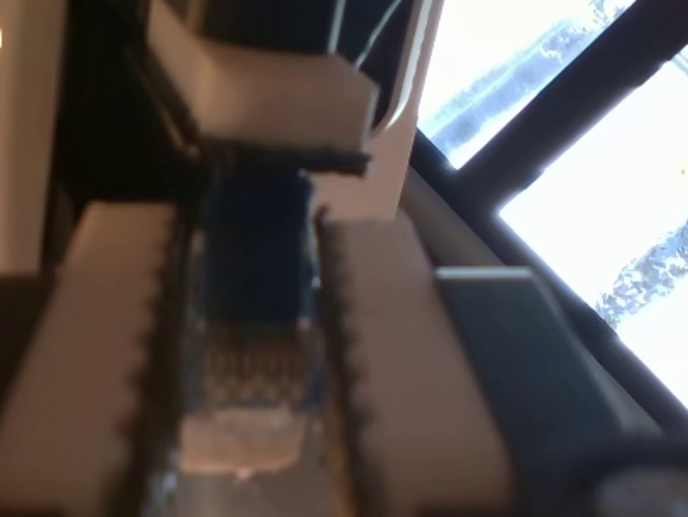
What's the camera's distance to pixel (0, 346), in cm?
Around 9.1 centimetres.
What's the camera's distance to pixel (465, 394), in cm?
Around 8.8 centimetres.
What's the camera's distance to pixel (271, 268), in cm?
Around 12.0 centimetres.
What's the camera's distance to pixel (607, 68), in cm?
Around 249.2 centimetres.
